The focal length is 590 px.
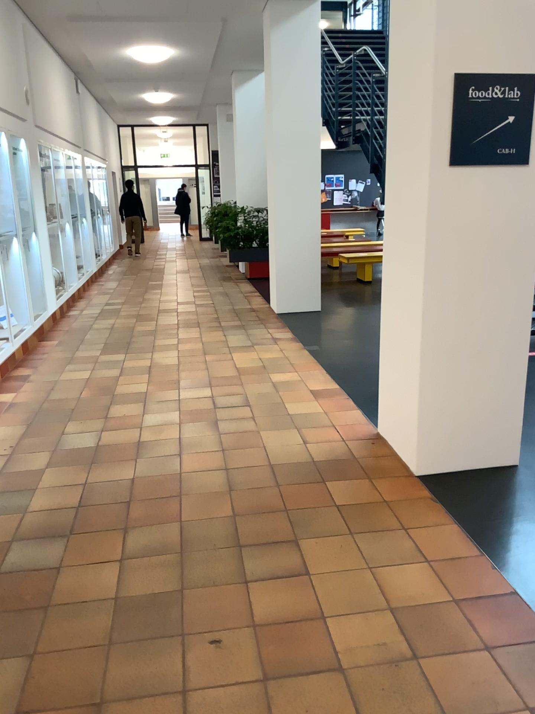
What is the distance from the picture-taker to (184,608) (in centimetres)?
220

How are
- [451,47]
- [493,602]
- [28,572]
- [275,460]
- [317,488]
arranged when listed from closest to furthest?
[493,602] → [28,572] → [451,47] → [317,488] → [275,460]

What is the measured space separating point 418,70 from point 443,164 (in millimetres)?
475

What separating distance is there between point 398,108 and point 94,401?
2.97 metres

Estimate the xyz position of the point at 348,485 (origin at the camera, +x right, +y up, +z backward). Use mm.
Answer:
(430, -714, -3096)

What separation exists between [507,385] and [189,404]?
7.24ft

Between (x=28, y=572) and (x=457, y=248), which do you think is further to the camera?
(x=457, y=248)

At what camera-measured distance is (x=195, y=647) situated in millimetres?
2010

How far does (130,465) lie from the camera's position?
3.38 m

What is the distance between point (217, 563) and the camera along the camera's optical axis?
2.47 meters

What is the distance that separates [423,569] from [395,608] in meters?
0.28

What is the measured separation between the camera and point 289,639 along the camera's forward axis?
2027 mm

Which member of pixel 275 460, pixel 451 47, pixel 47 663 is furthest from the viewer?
pixel 275 460

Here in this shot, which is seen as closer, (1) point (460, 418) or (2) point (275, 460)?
(1) point (460, 418)

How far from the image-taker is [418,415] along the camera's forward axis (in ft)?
10.2

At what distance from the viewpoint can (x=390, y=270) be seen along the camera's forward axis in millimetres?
3291

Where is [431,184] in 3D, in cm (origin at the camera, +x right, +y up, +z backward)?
(79, 79, -282)

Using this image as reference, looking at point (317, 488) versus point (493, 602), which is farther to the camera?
point (317, 488)

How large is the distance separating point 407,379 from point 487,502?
2.50 feet

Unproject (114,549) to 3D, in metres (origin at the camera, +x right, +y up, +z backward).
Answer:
(-0.67, -0.88, -2.58)

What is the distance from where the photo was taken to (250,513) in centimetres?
285

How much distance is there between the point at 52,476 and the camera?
10.8 ft

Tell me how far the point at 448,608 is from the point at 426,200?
1811 millimetres
